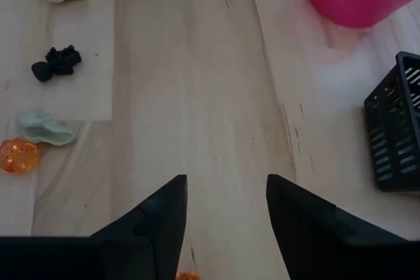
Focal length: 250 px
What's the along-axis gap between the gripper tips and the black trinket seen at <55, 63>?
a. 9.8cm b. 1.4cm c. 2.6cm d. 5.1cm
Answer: a. 9.8cm
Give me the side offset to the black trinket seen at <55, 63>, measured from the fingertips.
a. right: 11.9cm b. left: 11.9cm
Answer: b. left: 11.9cm
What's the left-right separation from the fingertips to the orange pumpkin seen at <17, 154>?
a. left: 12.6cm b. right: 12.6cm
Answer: a. left: 12.6cm
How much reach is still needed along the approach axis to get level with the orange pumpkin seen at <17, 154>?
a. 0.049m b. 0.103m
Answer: a. 0.049m
